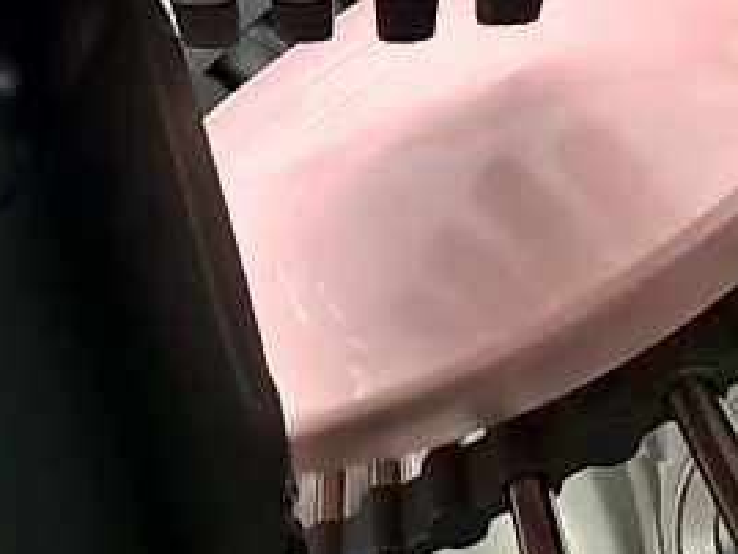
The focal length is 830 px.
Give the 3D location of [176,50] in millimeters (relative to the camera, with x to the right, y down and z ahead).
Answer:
(-18, -21, 73)

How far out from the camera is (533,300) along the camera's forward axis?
124 mm

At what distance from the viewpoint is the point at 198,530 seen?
2.61 inches

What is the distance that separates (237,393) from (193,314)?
1.1 cm

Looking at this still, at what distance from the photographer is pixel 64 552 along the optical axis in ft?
0.196

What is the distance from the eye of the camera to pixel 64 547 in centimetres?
6.0

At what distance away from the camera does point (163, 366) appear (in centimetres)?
6.1

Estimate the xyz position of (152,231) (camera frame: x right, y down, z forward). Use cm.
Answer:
(-1.6, -0.3, 6.0)

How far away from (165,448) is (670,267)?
3.18 inches

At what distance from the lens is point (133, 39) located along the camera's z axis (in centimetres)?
6.0

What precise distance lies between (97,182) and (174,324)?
0.046 feet

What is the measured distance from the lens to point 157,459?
0.203ft

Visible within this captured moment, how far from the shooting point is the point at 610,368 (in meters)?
0.121

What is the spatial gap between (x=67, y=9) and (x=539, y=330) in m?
0.085
